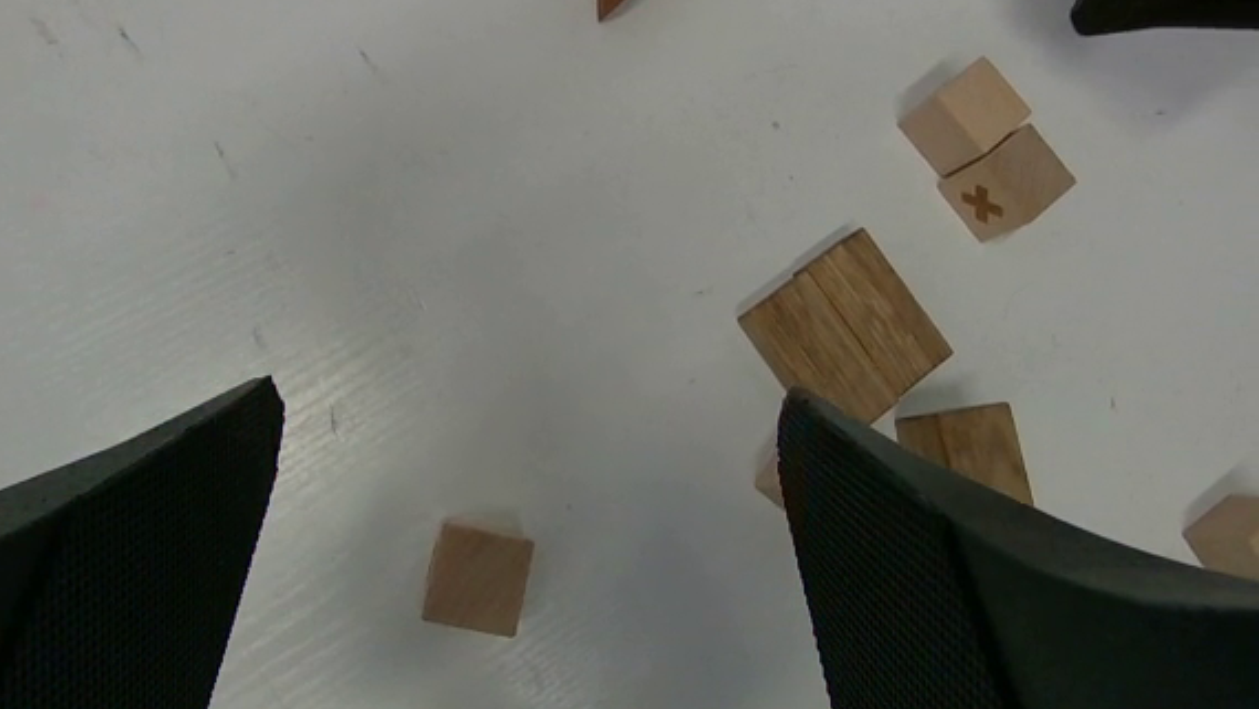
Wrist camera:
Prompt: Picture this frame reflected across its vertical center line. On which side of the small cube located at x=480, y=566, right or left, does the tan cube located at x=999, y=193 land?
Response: left

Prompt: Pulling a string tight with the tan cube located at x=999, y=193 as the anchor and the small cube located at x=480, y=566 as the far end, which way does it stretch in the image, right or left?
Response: left

